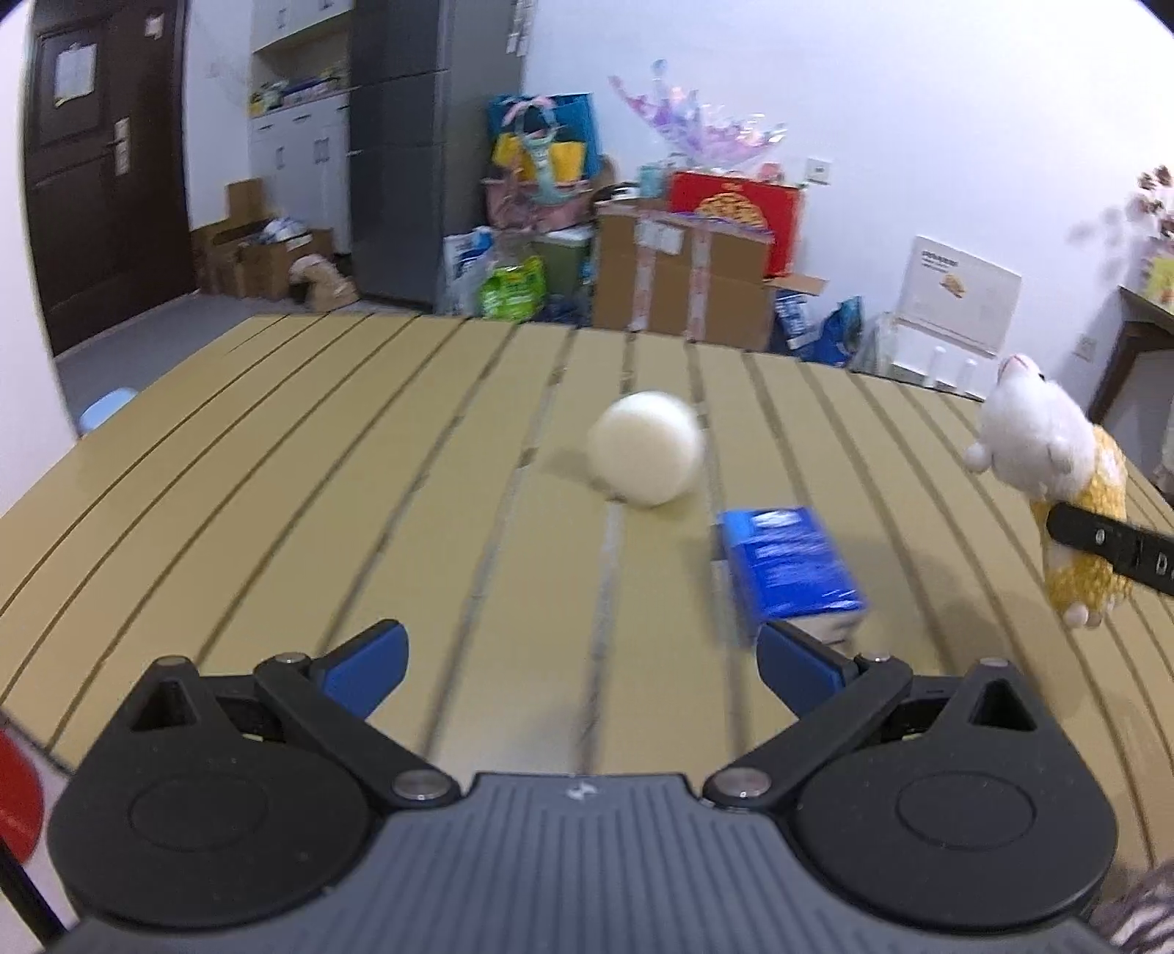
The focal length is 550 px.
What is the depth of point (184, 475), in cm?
30.8
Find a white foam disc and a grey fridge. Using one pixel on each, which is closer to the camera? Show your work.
White foam disc: at (646, 457), depth ≈ 30.9 cm
Grey fridge: at (434, 147), depth ≈ 165.4 cm
Comparison: 30.9 < 165.4
Closer to the camera: white foam disc
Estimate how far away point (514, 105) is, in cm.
164.7
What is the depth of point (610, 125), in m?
1.796
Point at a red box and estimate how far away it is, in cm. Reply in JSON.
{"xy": [734, 206], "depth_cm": 142.7}
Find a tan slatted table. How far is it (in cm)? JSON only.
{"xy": [294, 456], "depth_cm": 33.7}
